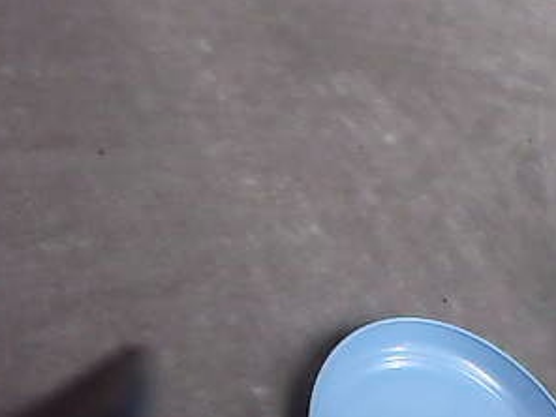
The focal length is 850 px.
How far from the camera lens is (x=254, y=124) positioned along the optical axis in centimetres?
68.2

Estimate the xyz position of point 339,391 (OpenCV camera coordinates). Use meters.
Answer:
(0.037, 0.109, 0.515)

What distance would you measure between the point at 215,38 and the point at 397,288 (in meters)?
0.278

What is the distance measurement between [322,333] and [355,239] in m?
0.100

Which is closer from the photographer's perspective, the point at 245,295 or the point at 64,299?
the point at 64,299

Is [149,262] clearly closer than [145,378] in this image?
No

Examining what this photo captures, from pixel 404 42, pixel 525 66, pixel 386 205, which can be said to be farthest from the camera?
pixel 525 66

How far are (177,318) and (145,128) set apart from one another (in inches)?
6.52

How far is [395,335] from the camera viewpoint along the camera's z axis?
0.555 m

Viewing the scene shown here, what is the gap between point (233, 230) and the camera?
592 mm

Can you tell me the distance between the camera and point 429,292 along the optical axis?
630 mm

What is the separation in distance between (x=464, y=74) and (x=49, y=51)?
0.438m

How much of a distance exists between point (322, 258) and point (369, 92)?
0.760 feet

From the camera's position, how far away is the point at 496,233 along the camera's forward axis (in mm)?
715

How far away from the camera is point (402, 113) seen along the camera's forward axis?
78.3 cm

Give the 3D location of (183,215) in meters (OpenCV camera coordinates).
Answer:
(-0.063, 0.004, 0.583)

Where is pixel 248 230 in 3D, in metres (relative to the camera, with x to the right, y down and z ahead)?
(-0.020, 0.015, 0.598)

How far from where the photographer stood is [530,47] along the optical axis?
1006 millimetres

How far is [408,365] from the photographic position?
55.9 centimetres

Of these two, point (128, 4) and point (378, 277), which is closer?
point (378, 277)

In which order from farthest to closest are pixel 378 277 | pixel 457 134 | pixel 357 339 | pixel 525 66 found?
pixel 525 66, pixel 457 134, pixel 378 277, pixel 357 339

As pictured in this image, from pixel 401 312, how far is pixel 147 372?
7.74 inches

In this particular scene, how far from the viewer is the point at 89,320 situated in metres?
0.497
